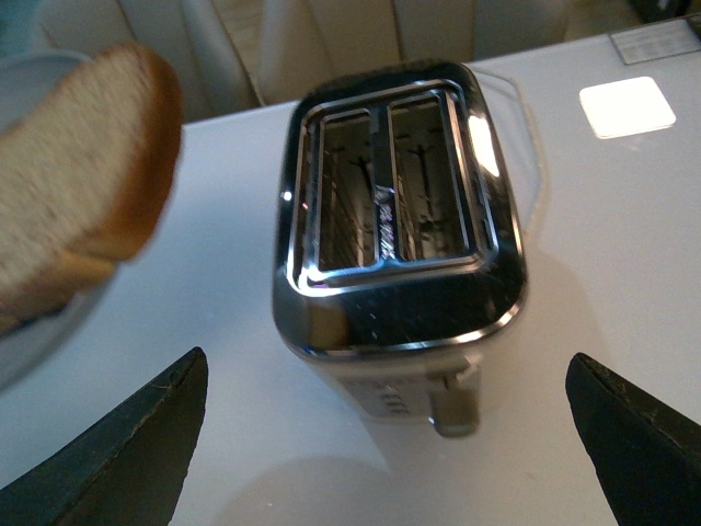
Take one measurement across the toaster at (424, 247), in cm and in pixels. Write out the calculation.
True span ≈ 15.3 cm
Opposite edges: (277, 237), (522, 255)
Apparent span = sqrt((522 - 277)^2 + (255 - 237)^2) = 246 px
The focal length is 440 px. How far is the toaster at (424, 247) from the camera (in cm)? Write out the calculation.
Depth = focal length * true span / apparent span = 440 * 15.3 / 246 = 27.4 cm
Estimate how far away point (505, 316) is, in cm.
22.3
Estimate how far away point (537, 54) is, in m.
0.602
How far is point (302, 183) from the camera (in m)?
0.311
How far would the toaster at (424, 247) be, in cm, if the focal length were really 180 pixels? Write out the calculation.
Depth = focal length * true span / apparent span = 180 * 15.3 / 246 = 11.2 cm
